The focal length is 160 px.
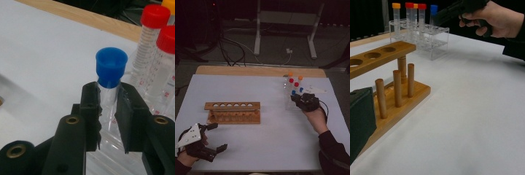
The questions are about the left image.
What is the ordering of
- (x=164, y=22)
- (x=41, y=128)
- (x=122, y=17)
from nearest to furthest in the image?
(x=164, y=22)
(x=41, y=128)
(x=122, y=17)

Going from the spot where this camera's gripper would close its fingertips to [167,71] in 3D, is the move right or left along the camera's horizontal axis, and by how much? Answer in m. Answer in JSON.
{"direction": "right", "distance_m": 0.048}

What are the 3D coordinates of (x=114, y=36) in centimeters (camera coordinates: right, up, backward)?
(5.6, 10.4, -32.5)

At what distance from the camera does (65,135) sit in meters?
0.061

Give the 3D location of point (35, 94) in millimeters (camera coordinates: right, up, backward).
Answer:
(-76, -10, -234)

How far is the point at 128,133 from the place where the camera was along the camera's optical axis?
0.077 meters

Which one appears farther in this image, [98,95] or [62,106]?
[62,106]

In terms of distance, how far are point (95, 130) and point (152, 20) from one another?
9.7 centimetres

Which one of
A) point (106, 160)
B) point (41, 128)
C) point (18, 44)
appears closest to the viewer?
point (106, 160)

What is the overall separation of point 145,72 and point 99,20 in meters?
0.300

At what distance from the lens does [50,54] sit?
0.965 ft

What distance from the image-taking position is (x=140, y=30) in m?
0.377

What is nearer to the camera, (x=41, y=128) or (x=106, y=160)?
(x=106, y=160)

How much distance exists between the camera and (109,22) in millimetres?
403

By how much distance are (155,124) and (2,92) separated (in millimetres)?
231

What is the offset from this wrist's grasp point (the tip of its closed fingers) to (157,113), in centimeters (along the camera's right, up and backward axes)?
(4.4, -1.4, -1.4)

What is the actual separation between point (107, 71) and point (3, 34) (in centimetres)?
35.1

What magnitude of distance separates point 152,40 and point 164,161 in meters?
0.108

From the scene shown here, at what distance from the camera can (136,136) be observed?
76mm

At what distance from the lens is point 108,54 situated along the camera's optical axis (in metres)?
0.070

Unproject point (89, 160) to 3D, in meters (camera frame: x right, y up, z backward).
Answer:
(0.002, -0.079, -0.171)

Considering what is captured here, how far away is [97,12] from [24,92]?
1.436m

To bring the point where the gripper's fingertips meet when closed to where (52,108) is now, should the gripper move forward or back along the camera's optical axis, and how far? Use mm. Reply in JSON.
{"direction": "forward", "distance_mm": 105}

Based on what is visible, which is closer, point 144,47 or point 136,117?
point 136,117

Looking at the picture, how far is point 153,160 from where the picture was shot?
0.067 metres

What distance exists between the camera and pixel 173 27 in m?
0.105

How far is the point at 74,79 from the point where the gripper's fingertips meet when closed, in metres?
0.144
